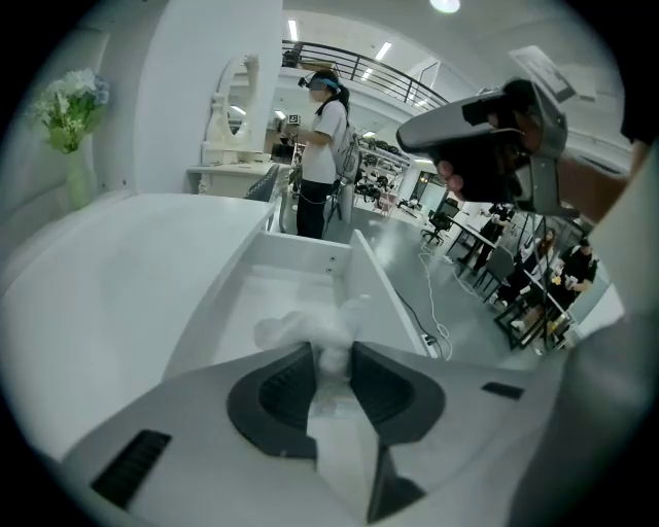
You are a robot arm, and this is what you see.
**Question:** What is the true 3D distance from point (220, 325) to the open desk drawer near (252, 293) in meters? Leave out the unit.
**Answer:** 0.08

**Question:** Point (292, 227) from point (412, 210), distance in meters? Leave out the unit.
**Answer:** 4.63

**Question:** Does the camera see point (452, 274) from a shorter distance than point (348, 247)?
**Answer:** no

